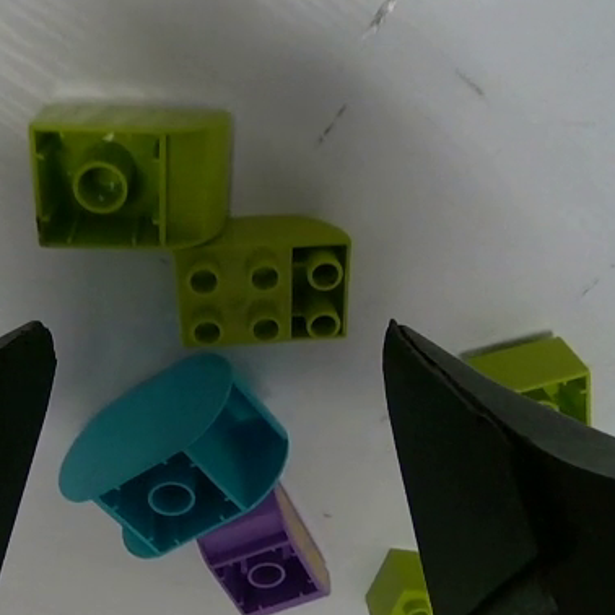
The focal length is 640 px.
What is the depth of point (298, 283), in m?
0.18
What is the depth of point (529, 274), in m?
0.20
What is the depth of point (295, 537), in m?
0.22
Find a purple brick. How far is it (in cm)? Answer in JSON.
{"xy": [264, 557], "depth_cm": 22.3}
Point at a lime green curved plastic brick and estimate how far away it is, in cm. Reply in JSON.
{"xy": [126, 174], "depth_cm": 15.3}
